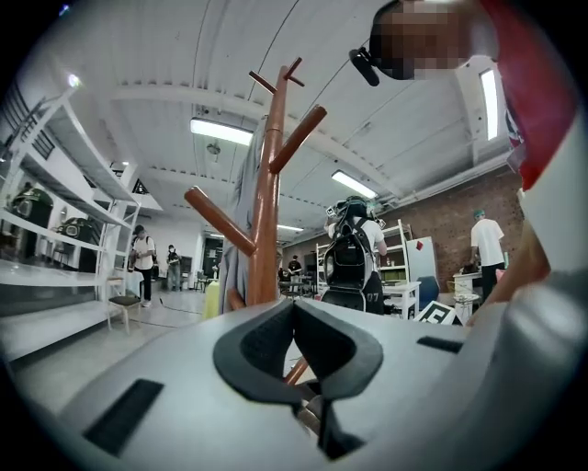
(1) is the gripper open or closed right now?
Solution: partly open
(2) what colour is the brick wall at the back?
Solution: the brick wall is brown.
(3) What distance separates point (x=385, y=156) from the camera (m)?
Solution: Seen from the camera, point (x=385, y=156) lies at a depth of 2.04 metres.
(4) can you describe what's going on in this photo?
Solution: it's a fisheye view of a big, busy indoor workspace with white shelving, tables and strip lights on the ceiling. a wooden coat stand with something grey hanging on it is right in front of the gripper. several people are around the room, including one wearing a black backpack and one leaning in close on the right.
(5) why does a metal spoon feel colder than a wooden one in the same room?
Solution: metal conducts heat away from your hand faster than wood does, so it feels colder even at the same temperature.
